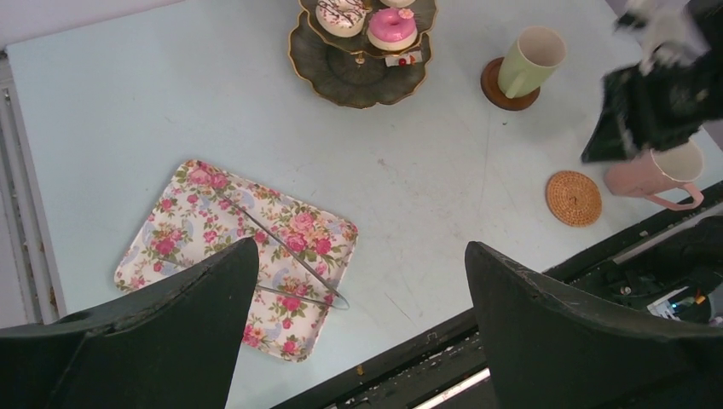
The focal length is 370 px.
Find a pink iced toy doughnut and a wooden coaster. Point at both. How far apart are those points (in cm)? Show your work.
Pink iced toy doughnut: at (392, 25), depth ≈ 50.0 cm
Wooden coaster: at (573, 193), depth ≈ 61.3 cm
Difference across the image ≈ 38.8 cm
Depth difference = 61.3 − 50.0 = 11.3 cm
Total distance = √(difference across the image² + depth difference²) = √(38.8² + 11.3²) = 40.4 cm
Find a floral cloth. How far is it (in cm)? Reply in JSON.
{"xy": [194, 223], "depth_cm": 54.8}
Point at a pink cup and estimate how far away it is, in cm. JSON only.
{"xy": [658, 172], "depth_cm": 51.9}
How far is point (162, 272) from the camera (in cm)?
52.2
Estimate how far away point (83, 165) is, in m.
0.563
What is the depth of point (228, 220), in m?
0.553
